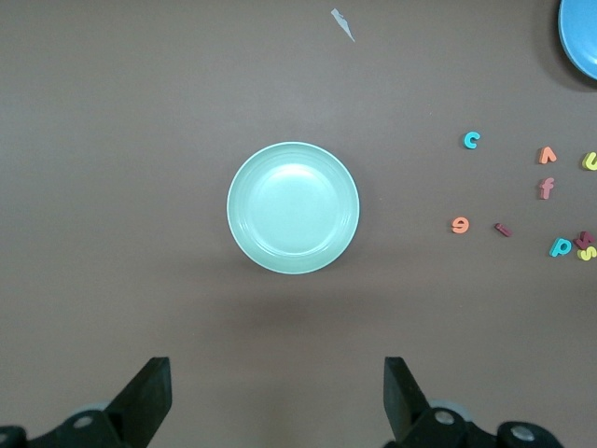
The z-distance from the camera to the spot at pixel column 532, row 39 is 529 mm.
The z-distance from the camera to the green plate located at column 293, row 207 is 557 mm.
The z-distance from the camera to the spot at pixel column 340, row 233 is 553 mm.
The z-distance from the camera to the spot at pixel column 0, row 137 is 545 mm.
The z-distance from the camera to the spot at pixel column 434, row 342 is 594 mm.
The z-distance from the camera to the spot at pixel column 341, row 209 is 551 mm.
